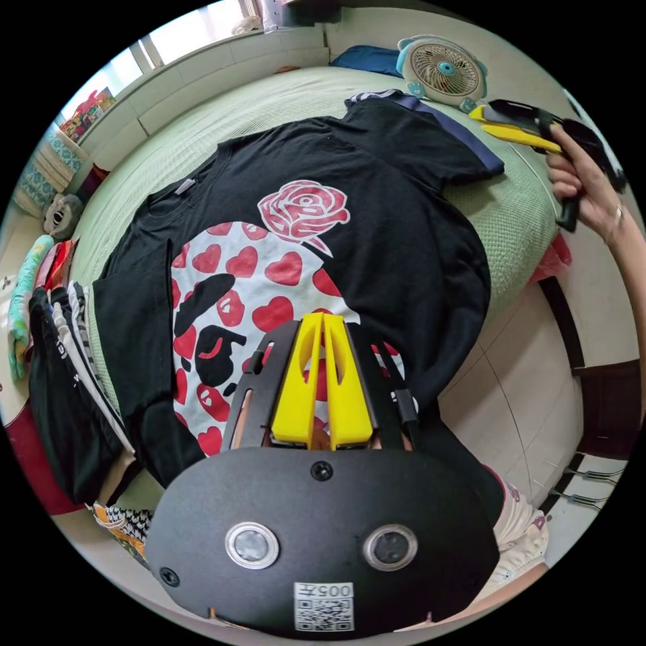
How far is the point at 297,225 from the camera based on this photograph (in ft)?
0.775

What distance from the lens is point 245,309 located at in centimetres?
21.7

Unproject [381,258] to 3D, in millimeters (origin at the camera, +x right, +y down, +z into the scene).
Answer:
(65, -81, 212)

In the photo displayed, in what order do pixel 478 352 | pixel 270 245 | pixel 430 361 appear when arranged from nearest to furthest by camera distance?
pixel 430 361
pixel 270 245
pixel 478 352

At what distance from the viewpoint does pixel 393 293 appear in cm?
20.6

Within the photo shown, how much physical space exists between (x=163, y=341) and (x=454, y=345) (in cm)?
39.8

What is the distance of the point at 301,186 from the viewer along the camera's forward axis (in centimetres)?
24.5

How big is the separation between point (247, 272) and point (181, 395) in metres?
0.192

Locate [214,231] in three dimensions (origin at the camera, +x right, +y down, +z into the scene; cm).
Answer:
(-17.4, -14.8, 24.3)

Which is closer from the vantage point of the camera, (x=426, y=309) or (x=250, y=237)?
(x=426, y=309)

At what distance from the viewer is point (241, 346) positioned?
0.209 meters

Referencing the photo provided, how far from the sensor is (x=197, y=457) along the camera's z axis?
0.654 ft

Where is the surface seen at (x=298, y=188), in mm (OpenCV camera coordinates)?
(-44, -212, 245)

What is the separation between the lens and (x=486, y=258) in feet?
0.658

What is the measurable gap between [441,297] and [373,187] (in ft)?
0.603

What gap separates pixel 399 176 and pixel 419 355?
26.2cm

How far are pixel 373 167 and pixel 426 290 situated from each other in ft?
0.706

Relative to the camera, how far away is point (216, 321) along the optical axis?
0.714 feet

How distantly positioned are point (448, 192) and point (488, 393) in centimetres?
102.0

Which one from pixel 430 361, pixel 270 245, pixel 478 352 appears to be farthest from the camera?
pixel 478 352

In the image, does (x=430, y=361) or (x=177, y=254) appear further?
(x=177, y=254)

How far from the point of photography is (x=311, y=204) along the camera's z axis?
23.9 centimetres

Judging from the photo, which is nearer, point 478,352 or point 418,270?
point 418,270
